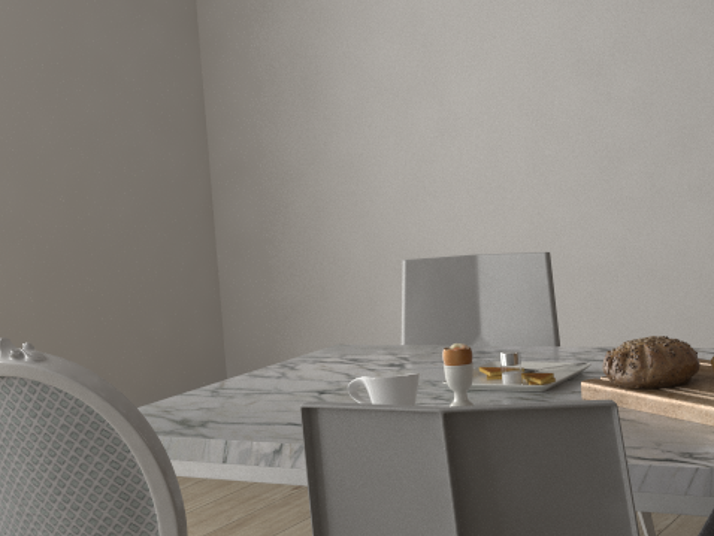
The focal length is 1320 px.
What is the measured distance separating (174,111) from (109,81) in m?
0.42

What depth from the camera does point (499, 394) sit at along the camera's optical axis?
90.3 inches

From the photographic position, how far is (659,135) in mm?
4853

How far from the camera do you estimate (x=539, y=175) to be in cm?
512

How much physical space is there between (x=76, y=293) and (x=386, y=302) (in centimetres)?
126

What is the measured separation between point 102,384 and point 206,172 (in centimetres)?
442

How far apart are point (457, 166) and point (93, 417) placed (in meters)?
3.83

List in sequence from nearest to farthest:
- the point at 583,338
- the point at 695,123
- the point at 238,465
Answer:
the point at 238,465
the point at 695,123
the point at 583,338

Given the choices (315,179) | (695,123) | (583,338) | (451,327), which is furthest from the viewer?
(315,179)

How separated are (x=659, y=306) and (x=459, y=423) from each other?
3.64m

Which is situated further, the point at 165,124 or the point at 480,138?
the point at 165,124

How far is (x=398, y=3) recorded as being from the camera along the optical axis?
536 cm

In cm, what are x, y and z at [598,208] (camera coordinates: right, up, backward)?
(92, 23, -502)

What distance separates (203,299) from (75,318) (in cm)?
80

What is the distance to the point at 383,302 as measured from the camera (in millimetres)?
5567

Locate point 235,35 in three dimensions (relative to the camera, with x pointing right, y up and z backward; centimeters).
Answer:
(-54, 103, -580)

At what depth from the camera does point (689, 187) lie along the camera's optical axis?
4820mm

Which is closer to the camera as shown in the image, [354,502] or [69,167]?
[354,502]

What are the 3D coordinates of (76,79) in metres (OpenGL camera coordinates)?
(-1.11, 0.75, -5.25)

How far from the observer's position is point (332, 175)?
18.5ft

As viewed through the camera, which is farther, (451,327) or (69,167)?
(69,167)

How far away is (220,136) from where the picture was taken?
19.4 ft

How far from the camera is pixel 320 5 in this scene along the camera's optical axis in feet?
18.2
